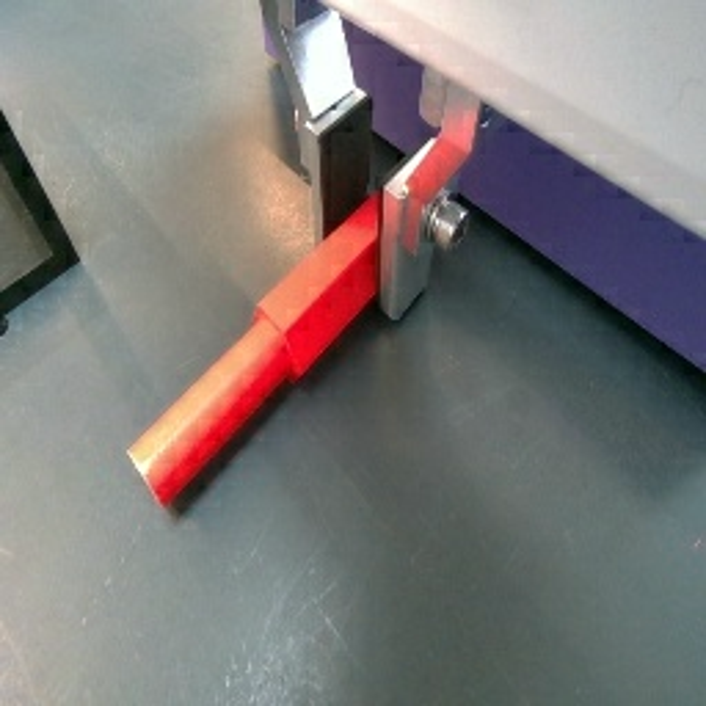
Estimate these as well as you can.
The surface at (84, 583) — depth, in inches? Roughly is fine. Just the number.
4
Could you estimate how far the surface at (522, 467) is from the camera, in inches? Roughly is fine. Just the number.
5
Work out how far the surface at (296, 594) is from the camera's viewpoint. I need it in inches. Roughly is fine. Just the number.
4
